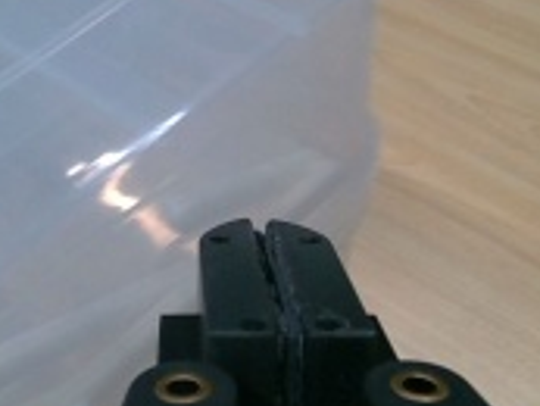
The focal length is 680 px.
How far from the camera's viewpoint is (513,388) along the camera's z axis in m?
0.283

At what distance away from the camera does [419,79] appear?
15.89 inches

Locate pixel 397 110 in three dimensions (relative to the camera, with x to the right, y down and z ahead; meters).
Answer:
(0.070, -0.051, 0.388)

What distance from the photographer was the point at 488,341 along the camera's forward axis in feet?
0.974

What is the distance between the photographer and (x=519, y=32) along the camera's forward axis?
16.80 inches

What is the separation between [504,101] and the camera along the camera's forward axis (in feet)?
1.277

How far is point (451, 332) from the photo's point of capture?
0.984ft

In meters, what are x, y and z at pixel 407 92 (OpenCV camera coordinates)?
(0.076, -0.063, 0.397)

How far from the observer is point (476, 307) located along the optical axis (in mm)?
308

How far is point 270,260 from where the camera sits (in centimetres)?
11.1

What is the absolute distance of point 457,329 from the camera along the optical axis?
0.988ft
